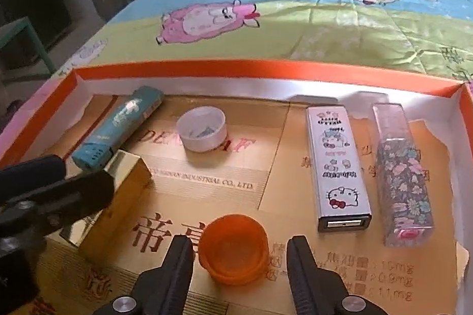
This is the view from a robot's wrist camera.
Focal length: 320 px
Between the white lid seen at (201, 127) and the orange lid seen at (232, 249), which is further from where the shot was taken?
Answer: the white lid
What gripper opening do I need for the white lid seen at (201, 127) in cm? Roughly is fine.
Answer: roughly 3 cm
